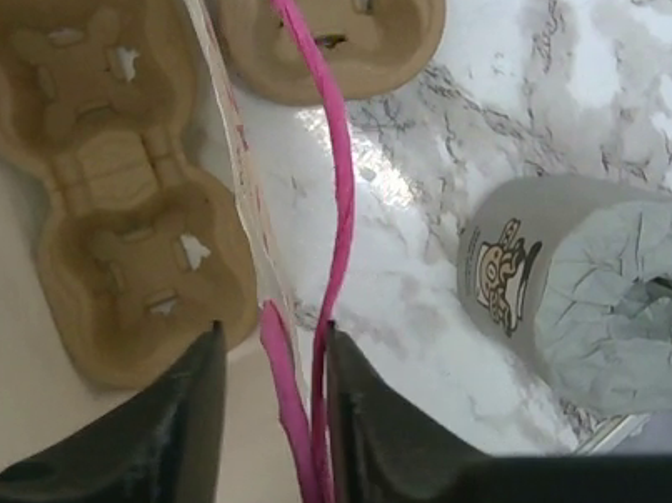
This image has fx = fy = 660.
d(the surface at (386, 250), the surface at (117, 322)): 159 mm
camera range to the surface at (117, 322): 348 mm
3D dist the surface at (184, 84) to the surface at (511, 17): 188 mm
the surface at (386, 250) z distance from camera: 394 mm
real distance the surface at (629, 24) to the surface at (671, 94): 49 mm
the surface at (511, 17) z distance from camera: 377 mm
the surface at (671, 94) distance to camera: 396 mm
